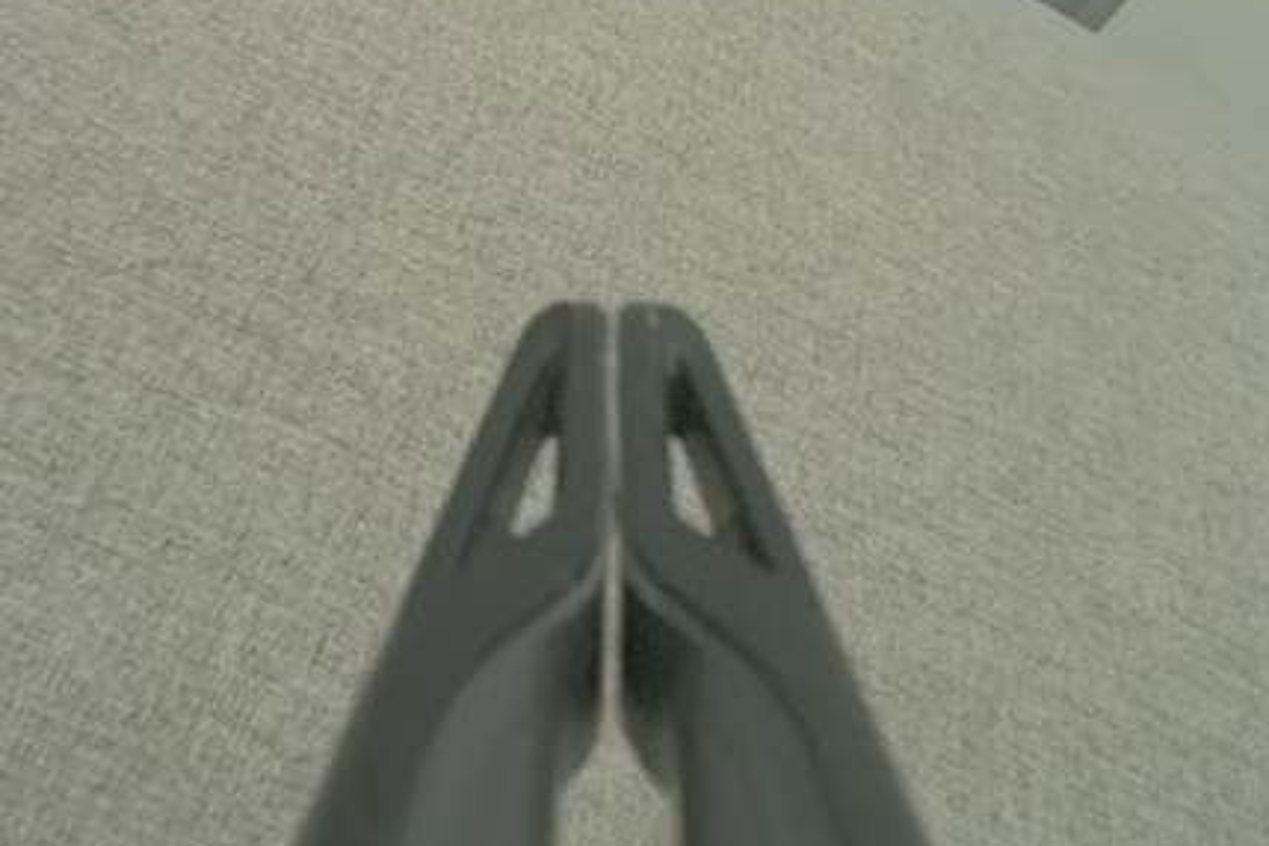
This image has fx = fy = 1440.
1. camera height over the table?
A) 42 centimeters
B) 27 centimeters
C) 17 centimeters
C
